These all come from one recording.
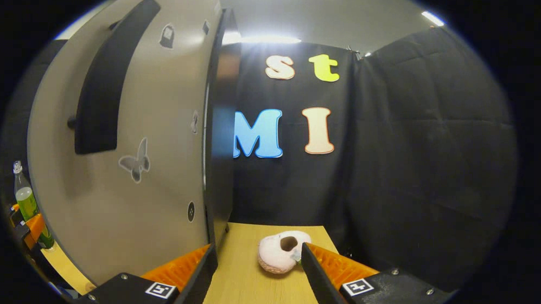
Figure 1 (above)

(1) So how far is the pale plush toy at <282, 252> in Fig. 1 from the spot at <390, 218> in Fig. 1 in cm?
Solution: 54.2 cm
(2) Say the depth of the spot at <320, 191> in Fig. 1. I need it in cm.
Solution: 87.1 cm
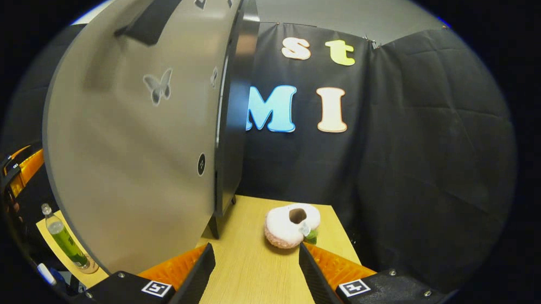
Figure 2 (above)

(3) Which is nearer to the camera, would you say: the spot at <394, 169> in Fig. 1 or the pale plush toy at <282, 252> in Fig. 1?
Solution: the pale plush toy at <282, 252> in Fig. 1
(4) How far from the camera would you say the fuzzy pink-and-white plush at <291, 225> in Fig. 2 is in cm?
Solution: 44.2 cm
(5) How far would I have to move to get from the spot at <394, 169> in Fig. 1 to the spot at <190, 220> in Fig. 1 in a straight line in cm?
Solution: 80.1 cm
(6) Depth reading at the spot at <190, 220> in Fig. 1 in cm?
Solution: 27.7 cm
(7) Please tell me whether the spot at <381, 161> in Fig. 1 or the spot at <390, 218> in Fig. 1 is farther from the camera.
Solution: the spot at <381, 161> in Fig. 1
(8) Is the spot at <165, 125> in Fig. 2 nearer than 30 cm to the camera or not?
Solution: yes
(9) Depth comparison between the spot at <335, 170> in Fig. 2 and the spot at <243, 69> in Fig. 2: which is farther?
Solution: the spot at <335, 170> in Fig. 2
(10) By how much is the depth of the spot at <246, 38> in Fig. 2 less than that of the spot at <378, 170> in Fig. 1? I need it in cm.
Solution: 30.8 cm
